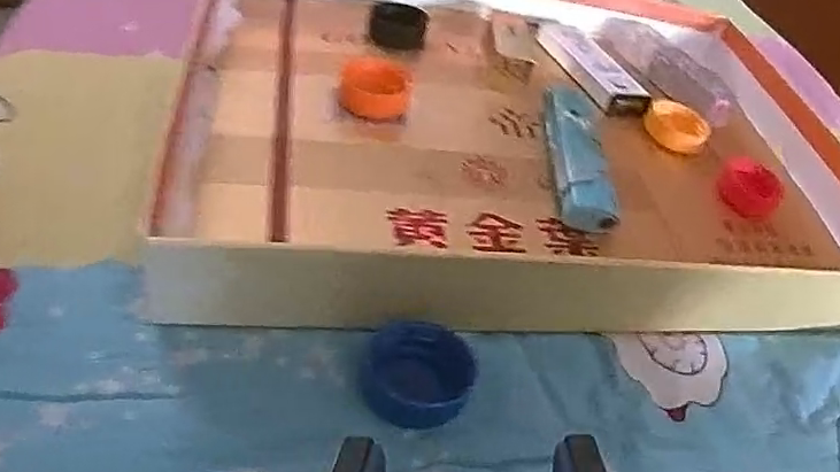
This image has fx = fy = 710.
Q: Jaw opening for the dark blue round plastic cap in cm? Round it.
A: Best guess: 3 centimeters.
